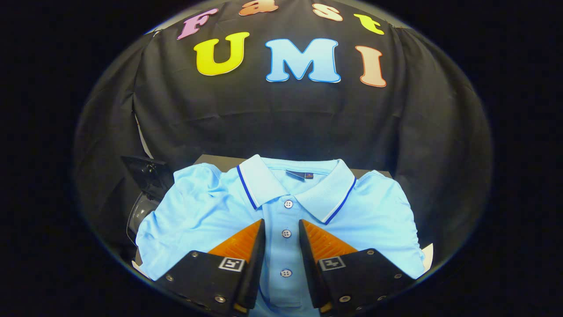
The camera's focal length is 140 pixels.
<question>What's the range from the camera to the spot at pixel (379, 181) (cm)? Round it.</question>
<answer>18cm</answer>
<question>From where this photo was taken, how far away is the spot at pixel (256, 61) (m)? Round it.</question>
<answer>0.51m</answer>
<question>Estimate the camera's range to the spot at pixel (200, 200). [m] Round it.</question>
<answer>0.16m</answer>
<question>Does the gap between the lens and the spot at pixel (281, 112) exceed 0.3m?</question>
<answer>yes</answer>
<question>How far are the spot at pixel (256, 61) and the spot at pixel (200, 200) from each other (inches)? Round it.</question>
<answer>28in</answer>
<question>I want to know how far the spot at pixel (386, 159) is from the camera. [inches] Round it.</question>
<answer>29in</answer>
